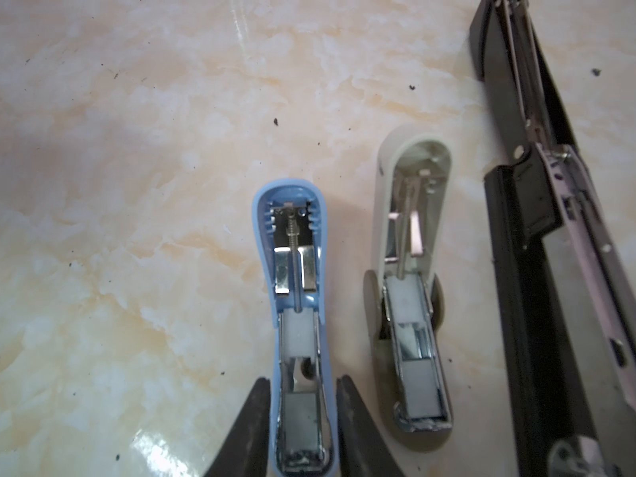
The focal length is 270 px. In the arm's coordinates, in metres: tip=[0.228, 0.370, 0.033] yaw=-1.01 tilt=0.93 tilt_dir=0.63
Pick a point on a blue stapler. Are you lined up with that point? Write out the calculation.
Blue stapler: pixel (293, 264)
Where the gripper would land, going straight down: (300, 390)
Offset right in the image ≈ -0.001 m
Offset up in the image ≈ 0.042 m
Image right, in the arm's axes = (cos(yaw), sin(yaw)) = (cos(-1.01), sin(-1.01)) = (0.532, -0.847)
Image up, in the arm's axes = (-sin(yaw), cos(yaw)) = (0.847, 0.532)
Move = offset right × image right + offset up × image up = -0.001 × (0.532, -0.847) + 0.042 × (0.847, 0.532) = (0.035, 0.023) m
New position = tip + move = (0.228, 0.370) + (0.035, 0.023) = (0.263, 0.393) m
Length of the move = √(0.035² + 0.023²) = 0.042 m
Lined up (within 0.02 m)? 0.042 ≥ 0.02, so no
